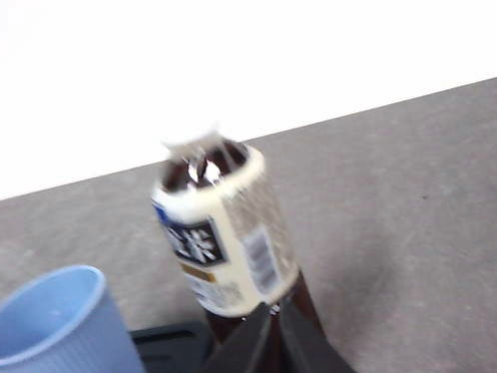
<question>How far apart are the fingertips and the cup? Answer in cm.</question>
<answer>18.5 cm.</answer>
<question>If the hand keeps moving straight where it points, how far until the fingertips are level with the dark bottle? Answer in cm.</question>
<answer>9.8 cm.</answer>
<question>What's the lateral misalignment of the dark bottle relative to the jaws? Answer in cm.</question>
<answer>2.5 cm to the left.</answer>
